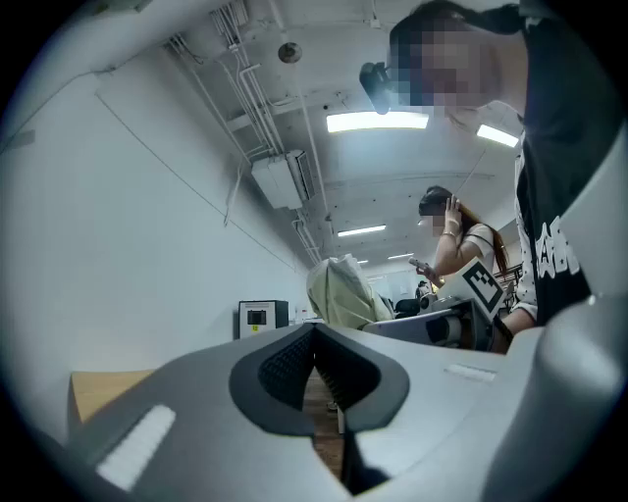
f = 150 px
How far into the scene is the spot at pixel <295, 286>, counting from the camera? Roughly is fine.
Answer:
Roughly 370 centimetres
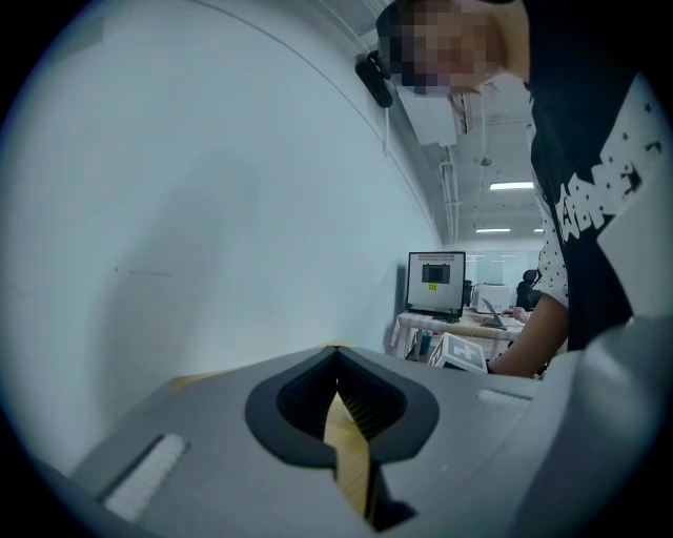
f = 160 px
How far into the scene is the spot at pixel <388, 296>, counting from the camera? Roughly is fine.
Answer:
Roughly 113 centimetres
